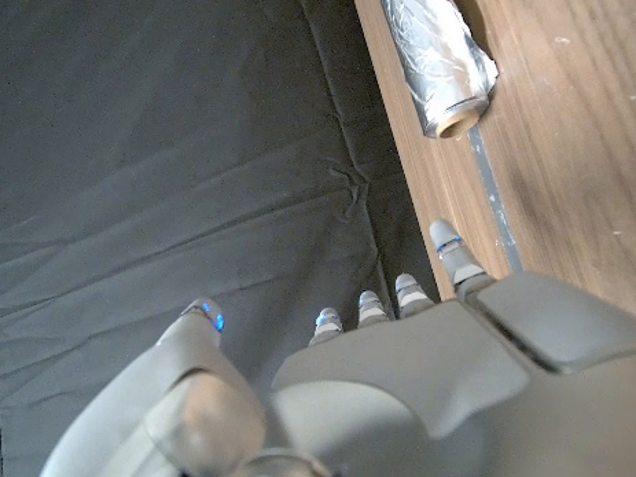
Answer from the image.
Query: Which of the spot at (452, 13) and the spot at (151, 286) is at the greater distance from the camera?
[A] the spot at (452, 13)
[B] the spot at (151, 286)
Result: [B]
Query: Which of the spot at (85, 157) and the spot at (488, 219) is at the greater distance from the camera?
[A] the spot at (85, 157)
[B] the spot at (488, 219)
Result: [A]
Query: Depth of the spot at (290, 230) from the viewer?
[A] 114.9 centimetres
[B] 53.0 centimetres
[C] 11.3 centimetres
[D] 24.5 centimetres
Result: [B]
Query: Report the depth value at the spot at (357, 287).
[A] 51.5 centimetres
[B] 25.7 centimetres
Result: [A]
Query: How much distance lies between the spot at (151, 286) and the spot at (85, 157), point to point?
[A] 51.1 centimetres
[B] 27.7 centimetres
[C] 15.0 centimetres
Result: [B]
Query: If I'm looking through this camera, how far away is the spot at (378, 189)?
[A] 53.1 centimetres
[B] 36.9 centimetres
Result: [A]
